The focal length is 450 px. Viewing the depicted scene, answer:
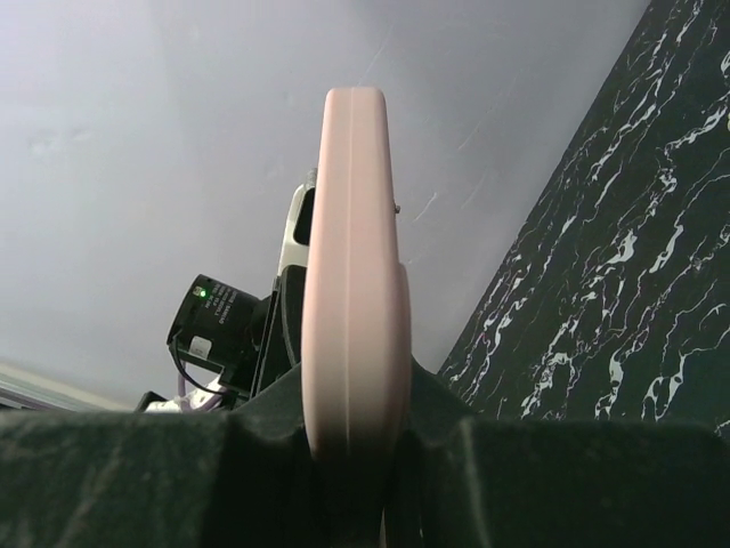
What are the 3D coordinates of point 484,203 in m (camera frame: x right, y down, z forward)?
(0.199, -0.125, 0.749)

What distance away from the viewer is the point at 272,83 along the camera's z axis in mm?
667

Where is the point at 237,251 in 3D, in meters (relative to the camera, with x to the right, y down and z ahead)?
(-0.209, -0.044, 0.730)

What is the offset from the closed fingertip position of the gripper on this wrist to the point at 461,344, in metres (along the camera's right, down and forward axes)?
(0.159, 0.088, 0.587)

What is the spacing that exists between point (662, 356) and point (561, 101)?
1.596ft

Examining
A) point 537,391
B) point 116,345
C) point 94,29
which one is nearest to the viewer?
point 537,391

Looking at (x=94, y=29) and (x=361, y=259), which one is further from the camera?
(x=94, y=29)

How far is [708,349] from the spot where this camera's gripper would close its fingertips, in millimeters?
345

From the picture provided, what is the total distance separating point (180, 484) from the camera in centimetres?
3.1

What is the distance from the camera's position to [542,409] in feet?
1.634

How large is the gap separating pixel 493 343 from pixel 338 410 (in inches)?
24.45

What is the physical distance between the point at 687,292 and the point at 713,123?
0.188 m

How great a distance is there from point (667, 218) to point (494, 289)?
293 millimetres

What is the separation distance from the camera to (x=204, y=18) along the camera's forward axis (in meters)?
0.635

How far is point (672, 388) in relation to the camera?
0.367m

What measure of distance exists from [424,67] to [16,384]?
2.728 feet

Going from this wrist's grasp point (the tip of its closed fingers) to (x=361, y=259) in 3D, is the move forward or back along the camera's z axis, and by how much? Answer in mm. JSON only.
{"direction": "back", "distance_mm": 77}

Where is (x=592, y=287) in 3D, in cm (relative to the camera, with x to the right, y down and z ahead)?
(25.9, 1.0, 50.7)

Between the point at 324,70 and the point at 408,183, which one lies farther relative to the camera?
the point at 408,183

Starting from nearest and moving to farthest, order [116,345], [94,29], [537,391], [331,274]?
[331,274], [537,391], [94,29], [116,345]

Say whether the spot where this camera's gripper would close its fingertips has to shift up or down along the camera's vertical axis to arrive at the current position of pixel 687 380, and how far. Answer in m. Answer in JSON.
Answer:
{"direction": "down", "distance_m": 0.063}

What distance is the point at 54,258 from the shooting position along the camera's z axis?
0.702m

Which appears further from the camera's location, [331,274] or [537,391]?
[537,391]

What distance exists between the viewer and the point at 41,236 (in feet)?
2.268

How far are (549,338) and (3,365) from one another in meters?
0.851

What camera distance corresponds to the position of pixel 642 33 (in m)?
0.630

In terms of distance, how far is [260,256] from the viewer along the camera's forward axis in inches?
28.98
